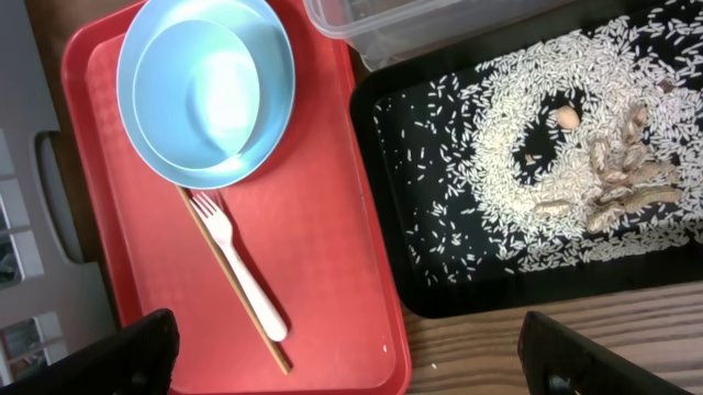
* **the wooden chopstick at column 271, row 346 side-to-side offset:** Left: 7.5 cm.
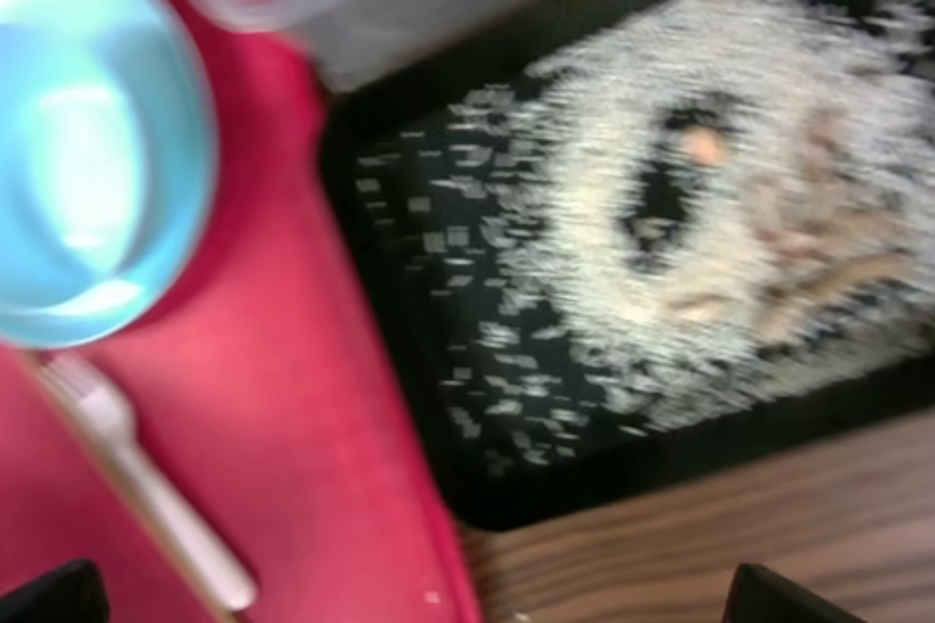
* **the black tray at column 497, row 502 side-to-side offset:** Right: 3.6 cm.
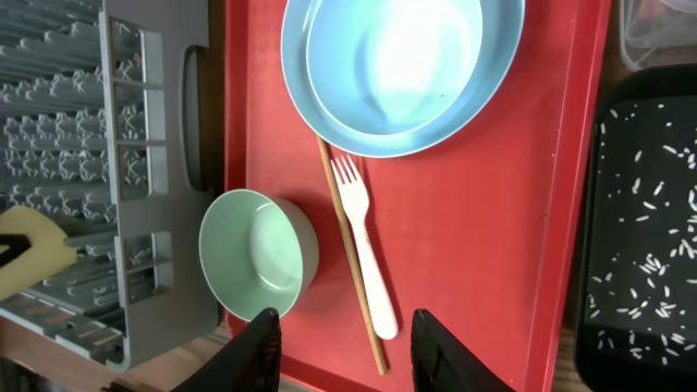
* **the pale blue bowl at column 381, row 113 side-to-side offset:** Right: 2.8 cm.
